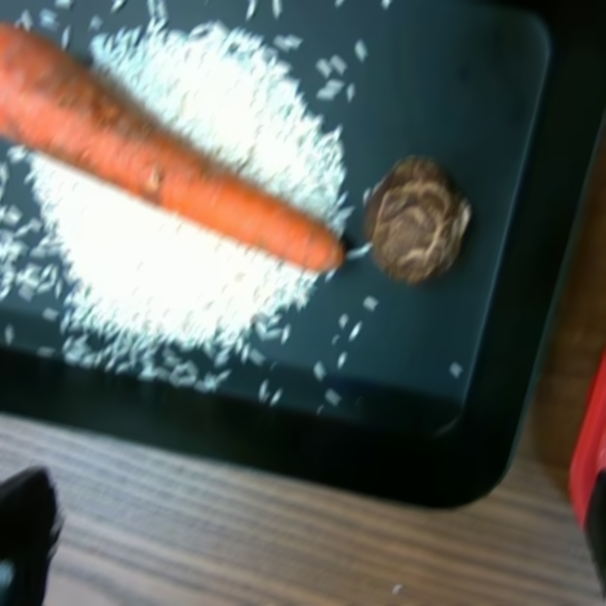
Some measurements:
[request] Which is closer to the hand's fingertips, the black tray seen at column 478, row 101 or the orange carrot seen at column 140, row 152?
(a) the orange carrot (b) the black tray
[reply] (a)
